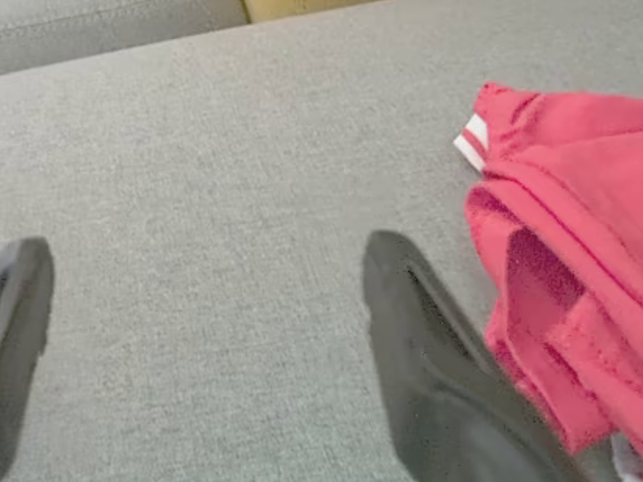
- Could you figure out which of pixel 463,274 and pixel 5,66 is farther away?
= pixel 5,66
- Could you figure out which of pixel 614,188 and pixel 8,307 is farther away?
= pixel 614,188
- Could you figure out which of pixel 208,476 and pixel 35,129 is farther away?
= pixel 35,129
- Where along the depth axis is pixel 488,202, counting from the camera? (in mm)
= 246
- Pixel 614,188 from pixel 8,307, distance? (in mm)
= 196
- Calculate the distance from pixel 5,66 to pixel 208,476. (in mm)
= 469
